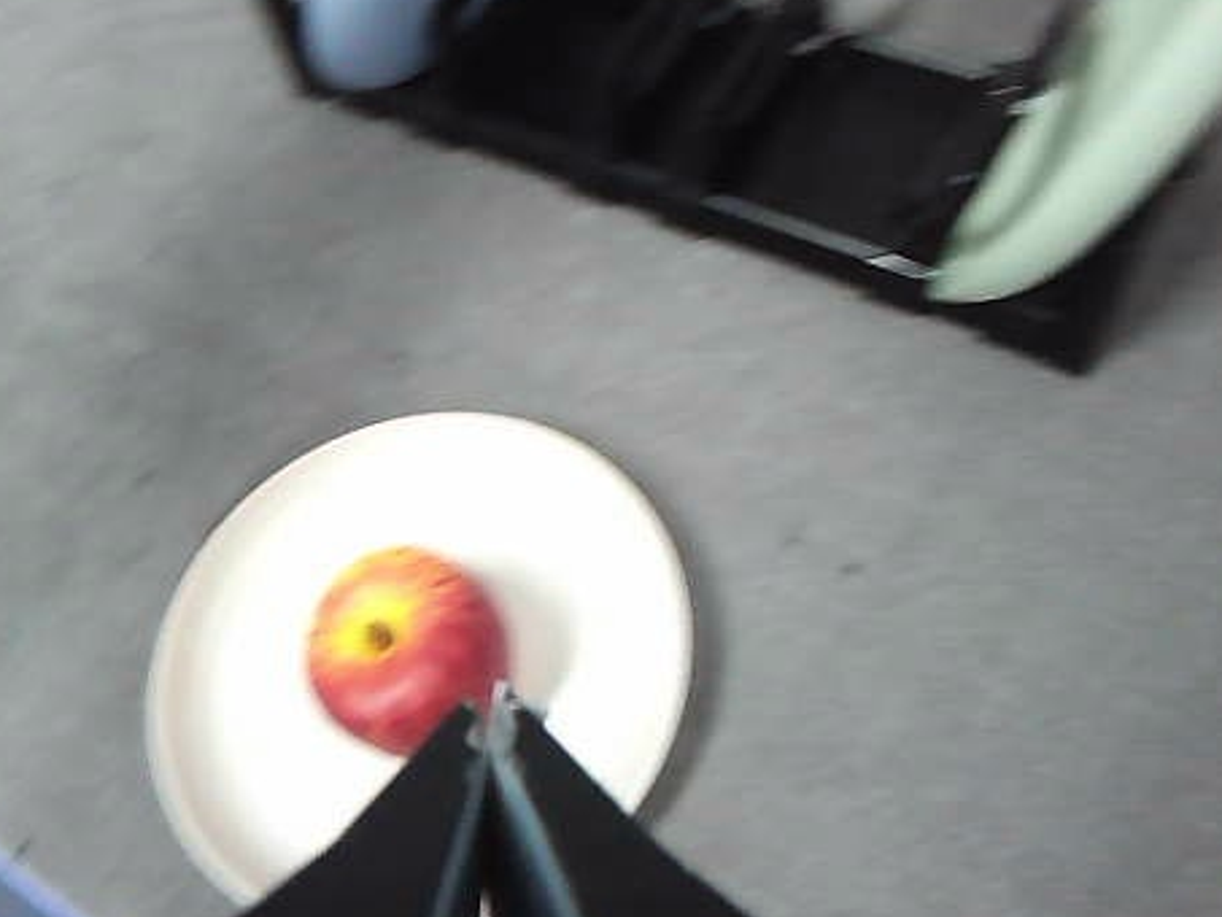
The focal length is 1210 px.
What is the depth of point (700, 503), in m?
0.483
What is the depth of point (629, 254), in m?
0.543
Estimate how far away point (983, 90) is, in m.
0.511
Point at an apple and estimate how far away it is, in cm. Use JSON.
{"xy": [408, 640], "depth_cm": 40.8}
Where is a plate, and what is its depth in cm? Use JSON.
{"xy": [263, 780], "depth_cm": 45.9}
